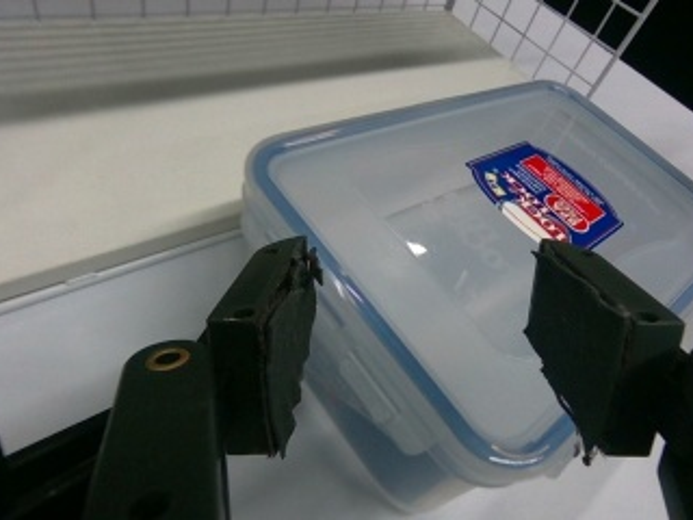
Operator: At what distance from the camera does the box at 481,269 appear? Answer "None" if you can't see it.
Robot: 13.8 centimeters
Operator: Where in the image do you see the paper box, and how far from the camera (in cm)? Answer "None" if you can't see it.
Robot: None
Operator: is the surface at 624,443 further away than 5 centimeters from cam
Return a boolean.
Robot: true
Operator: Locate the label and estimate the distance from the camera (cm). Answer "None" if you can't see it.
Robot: 544,196, 16.7 centimeters
